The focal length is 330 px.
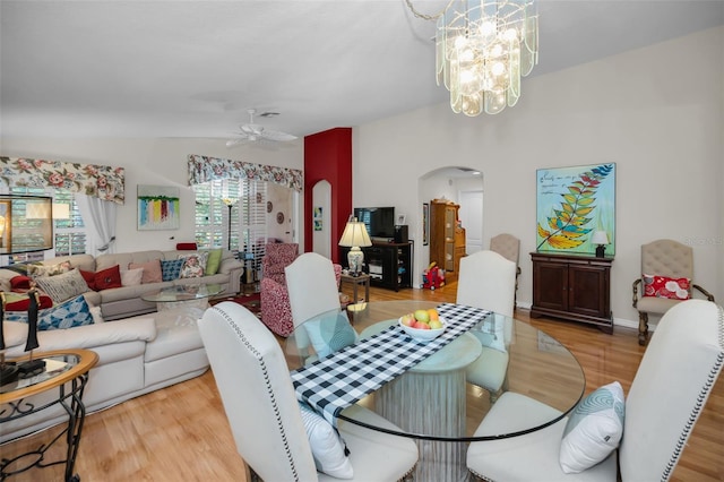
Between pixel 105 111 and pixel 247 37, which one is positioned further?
pixel 105 111

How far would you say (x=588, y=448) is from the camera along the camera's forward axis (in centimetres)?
106

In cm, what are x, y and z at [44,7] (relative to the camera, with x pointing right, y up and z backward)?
(-183, 135, -189)

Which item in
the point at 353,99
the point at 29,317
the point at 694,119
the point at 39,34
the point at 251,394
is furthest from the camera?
the point at 353,99

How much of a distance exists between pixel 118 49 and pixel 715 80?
5528 mm

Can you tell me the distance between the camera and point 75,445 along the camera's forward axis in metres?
1.63

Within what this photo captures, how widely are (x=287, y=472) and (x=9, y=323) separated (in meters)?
2.25

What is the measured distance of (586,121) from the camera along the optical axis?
13.5 ft

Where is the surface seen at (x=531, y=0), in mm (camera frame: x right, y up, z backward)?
(1052, 1495, -2039)

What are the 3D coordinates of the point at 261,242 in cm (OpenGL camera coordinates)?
(-211, -4, -692)

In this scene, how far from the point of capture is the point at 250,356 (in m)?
0.88

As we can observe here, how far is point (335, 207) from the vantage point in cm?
673

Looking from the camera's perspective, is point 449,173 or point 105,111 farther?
point 449,173

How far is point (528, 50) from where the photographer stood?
2242 mm

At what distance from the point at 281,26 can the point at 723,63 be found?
4355mm

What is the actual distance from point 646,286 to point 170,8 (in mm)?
5023

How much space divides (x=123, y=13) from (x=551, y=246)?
4893mm

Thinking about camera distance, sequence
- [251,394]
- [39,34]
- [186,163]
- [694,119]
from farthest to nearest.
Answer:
[186,163] > [694,119] > [39,34] > [251,394]

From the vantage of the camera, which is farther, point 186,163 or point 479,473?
point 186,163

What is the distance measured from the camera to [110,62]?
2.62 m

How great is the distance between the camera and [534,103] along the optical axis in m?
4.50

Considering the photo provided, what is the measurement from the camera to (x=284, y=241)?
7.36 m

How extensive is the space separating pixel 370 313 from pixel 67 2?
2.67m
